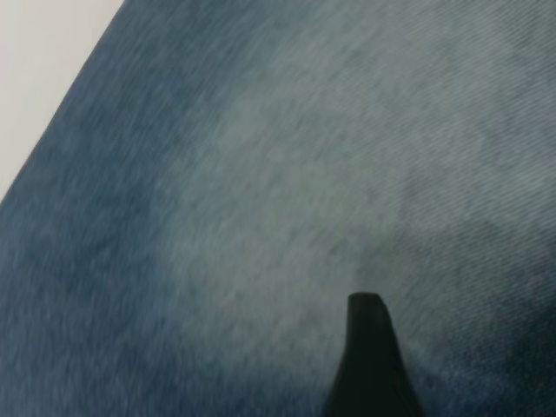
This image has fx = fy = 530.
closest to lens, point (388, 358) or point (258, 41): point (388, 358)
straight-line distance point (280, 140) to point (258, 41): 1.2 in
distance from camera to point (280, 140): 6.0 in
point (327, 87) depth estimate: 6.0 in
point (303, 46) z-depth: 6.1 in
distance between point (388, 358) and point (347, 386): 0.5 in
